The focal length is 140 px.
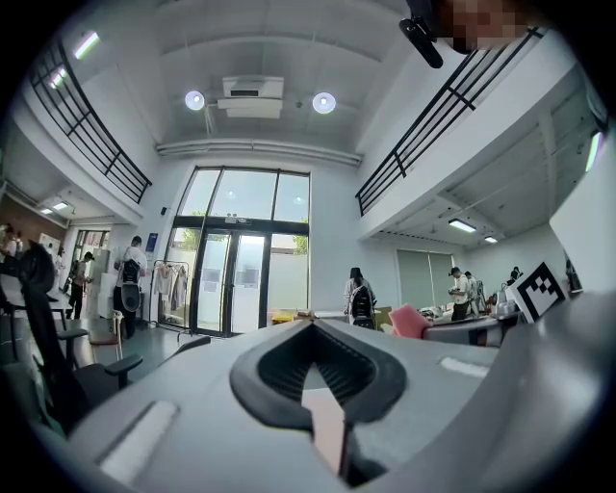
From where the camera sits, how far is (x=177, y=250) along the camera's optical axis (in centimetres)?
271.5

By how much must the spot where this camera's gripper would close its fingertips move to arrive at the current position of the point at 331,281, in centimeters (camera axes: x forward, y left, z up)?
(286.5, -44.7, -62.8)

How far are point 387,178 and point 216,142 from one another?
13.885 ft

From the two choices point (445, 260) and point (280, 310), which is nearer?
point (280, 310)

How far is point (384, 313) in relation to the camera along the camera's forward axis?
2.916 m

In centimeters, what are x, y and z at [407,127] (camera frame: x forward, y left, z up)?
(190.8, -179.4, 223.1)

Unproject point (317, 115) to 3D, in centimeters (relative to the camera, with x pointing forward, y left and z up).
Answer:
(316.8, -20.3, 368.2)

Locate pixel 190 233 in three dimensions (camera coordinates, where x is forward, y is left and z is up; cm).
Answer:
(287.4, 282.4, 36.7)

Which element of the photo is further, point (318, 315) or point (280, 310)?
point (280, 310)

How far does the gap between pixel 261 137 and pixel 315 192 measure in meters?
2.287

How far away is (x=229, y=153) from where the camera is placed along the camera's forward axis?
3.293 m

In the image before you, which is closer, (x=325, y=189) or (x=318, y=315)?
(x=318, y=315)

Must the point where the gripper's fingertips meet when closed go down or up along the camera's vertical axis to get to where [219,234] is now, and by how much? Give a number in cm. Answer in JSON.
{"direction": "up", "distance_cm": 38.5}

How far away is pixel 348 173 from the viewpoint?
3873mm

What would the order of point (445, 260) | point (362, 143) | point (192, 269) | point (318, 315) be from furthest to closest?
point (445, 260), point (362, 143), point (192, 269), point (318, 315)

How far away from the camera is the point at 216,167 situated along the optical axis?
135.01 inches

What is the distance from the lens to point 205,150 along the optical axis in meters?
2.979

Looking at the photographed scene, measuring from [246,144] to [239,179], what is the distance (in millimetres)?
938

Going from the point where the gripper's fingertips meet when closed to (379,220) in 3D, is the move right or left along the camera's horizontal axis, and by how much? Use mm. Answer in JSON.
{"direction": "right", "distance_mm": 1318}

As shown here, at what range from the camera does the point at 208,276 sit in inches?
107.16

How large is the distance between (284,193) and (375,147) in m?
2.542

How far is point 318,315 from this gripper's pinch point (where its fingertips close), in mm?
2491

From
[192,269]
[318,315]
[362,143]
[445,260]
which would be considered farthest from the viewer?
[445,260]

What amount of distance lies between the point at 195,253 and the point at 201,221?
772 mm

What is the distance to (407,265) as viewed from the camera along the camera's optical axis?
3.526 metres

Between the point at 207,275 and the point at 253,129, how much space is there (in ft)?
13.925

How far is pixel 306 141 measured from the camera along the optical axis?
3658 mm
